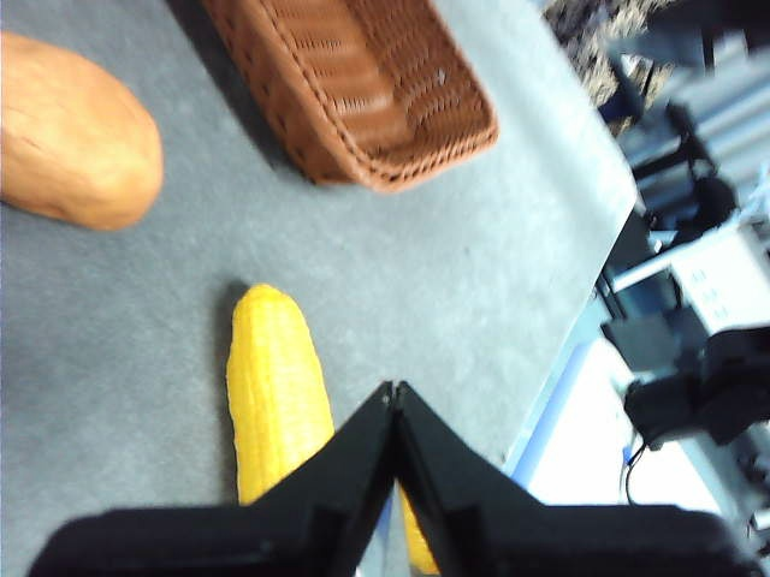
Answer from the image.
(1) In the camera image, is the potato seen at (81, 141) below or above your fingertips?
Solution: In the camera image, the potato seen at (81, 141) is above the fingertips.
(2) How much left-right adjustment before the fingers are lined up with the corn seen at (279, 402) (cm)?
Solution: Probably 4.9 centimetres left.
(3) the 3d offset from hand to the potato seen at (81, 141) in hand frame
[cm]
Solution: Head 11.1 centimetres left, 5.3 centimetres up and 8.6 centimetres forward.
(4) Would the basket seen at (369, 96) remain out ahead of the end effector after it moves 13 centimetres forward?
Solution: yes
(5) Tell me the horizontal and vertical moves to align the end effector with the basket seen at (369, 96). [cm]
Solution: Correction is 1.8 centimetres left and 6.4 centimetres up.
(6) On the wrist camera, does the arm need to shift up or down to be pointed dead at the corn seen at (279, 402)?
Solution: Nudge it down.
